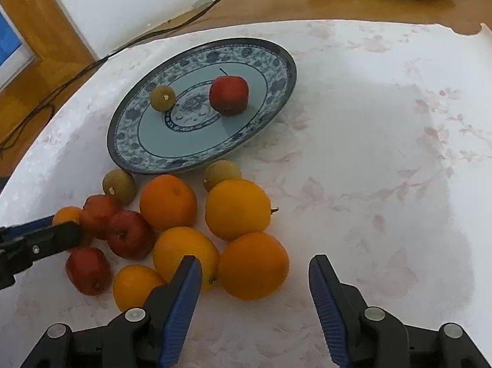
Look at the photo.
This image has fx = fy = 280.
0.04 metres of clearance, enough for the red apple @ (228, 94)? yes
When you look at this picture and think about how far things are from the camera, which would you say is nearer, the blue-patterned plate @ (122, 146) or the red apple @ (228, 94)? the red apple
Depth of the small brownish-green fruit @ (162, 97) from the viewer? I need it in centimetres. 22.7 centimetres
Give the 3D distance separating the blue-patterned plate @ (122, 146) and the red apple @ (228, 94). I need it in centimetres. 10.5 centimetres
